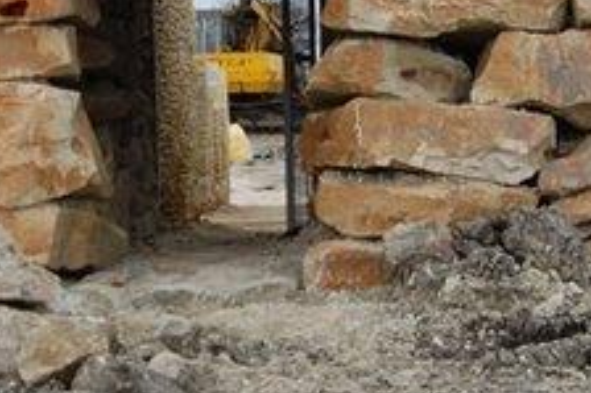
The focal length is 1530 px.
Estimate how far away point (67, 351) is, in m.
3.221
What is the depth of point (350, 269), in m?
4.527
